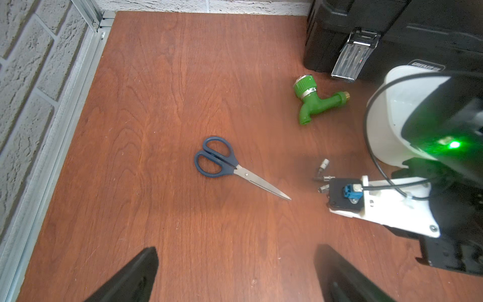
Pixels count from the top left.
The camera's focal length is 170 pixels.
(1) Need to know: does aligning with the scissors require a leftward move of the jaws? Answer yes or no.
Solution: yes
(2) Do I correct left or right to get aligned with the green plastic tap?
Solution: To center on the green plastic tap, the arm must translate right.
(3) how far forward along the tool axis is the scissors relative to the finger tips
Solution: Along where the gripper points, the separation between its tips and the scissors is 18.3 centimetres.
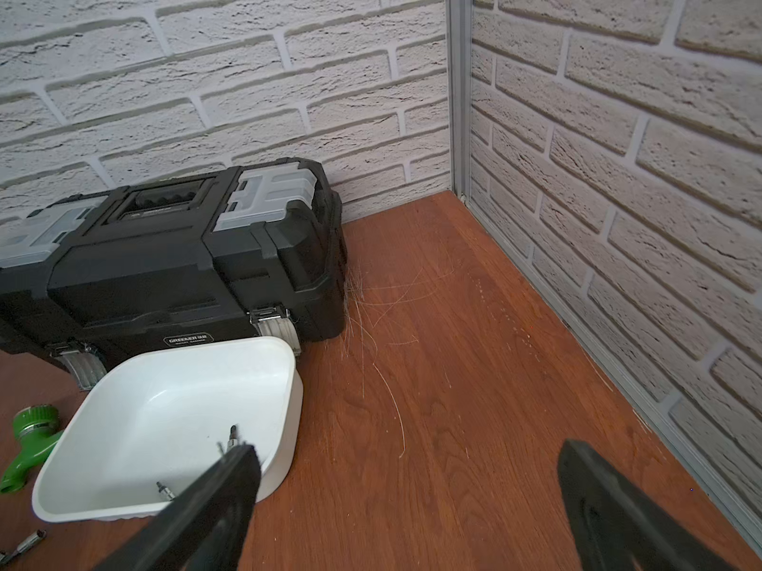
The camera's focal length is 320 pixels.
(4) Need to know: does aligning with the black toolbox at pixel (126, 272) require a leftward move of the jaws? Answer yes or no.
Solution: yes
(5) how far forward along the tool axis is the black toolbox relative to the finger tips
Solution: Along where the gripper points, the separation between its tips and the black toolbox is 24.5 centimetres.
